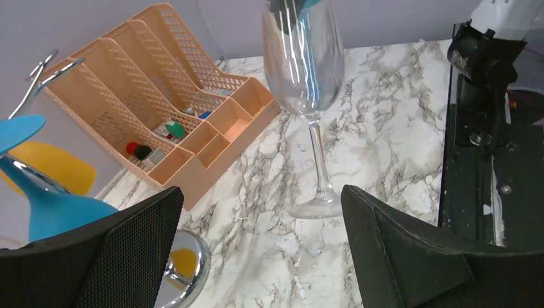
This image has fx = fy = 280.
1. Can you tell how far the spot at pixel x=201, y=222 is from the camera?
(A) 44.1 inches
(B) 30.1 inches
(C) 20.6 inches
C
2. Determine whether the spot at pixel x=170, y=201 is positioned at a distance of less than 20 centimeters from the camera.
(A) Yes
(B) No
A
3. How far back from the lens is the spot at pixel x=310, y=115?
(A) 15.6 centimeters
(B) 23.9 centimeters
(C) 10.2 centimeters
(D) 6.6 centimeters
B
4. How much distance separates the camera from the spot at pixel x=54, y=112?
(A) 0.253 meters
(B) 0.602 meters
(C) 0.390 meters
B
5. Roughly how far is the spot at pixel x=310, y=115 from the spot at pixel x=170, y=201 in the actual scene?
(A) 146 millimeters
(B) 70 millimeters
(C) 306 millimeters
A
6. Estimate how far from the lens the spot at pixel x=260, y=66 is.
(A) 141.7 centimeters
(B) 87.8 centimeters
B
